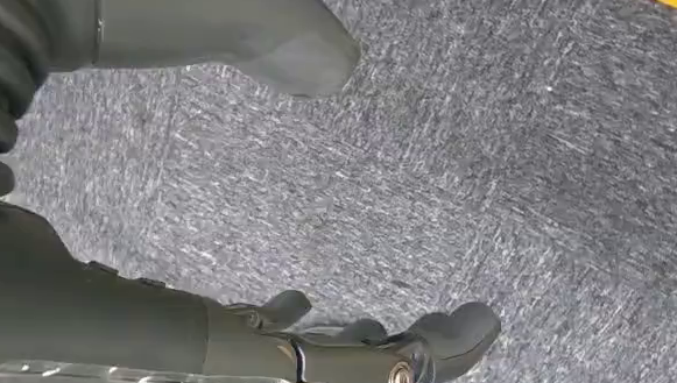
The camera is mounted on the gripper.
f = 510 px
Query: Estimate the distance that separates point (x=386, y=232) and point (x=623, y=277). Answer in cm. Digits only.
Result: 31.5
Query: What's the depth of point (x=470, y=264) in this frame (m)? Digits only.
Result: 0.691
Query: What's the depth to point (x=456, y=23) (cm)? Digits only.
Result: 60.8
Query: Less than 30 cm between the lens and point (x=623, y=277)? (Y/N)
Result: N.
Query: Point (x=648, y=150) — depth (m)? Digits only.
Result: 0.566
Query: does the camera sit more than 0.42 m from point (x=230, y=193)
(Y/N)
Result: Y.
